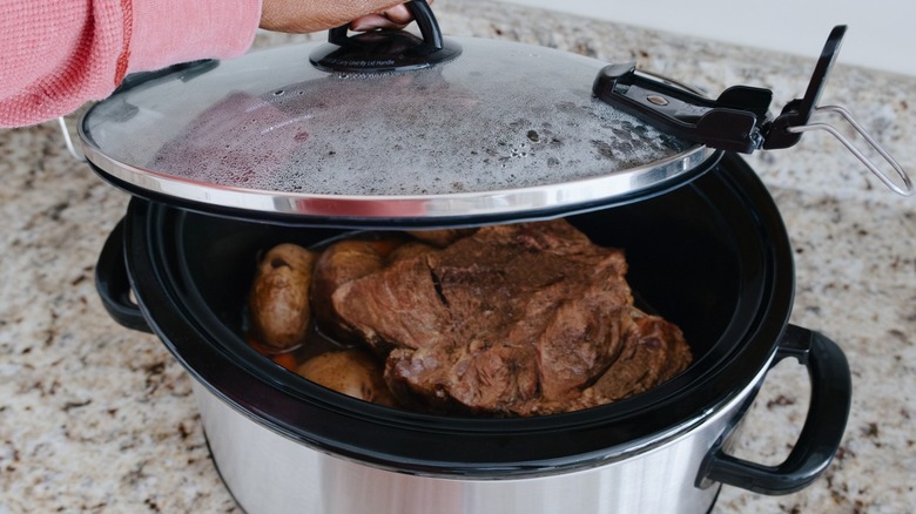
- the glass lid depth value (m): 0.509
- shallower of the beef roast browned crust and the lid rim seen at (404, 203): lid rim
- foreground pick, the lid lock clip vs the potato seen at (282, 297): lid lock clip
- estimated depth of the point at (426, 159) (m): 0.496
